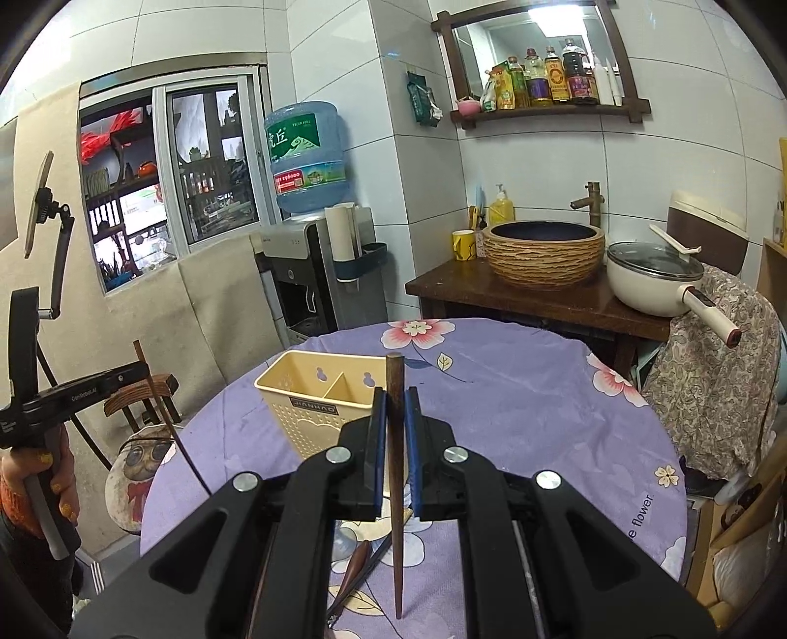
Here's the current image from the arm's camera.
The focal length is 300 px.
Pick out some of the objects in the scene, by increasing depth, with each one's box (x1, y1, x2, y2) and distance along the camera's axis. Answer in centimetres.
beige plastic basket: [255, 350, 386, 459], 26.1 cm
woven round basin: [484, 221, 605, 290], 67.7 cm
blue water jug: [265, 101, 349, 214], 82.8 cm
paper towel roll: [325, 205, 356, 261], 85.0 cm
black water dispenser: [262, 207, 388, 344], 96.1 cm
yellow soap bottle: [488, 183, 515, 227], 105.2 cm
yellow mug: [452, 230, 477, 261], 110.9 cm

